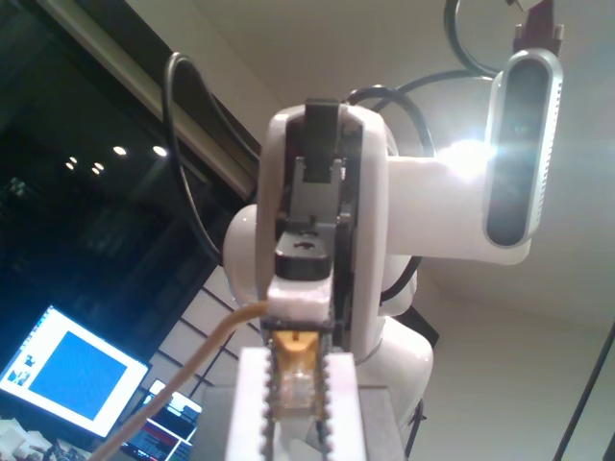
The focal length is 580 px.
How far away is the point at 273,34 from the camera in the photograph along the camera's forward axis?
2.270m

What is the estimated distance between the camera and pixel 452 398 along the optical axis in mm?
3356

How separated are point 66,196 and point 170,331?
85.6cm

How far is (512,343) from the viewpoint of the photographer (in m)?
3.350

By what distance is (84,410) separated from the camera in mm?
2011

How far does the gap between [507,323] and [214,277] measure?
5.643ft

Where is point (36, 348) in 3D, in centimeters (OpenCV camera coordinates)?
(-87.9, 36.6, 191.3)

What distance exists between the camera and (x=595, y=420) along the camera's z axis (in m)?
2.816

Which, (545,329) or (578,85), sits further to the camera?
(545,329)

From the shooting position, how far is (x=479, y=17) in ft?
5.927

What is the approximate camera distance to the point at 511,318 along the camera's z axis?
3.458m

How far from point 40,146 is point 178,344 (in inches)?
46.64

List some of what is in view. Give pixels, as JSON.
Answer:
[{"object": "clear plug", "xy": [293, 379]}]

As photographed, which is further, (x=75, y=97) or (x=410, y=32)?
(x=75, y=97)

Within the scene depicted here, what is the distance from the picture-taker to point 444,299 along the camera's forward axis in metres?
3.793

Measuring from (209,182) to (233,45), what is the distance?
836mm

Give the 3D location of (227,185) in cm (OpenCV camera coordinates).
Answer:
(-42.9, -25.9, 308.8)

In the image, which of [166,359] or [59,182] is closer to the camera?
[59,182]
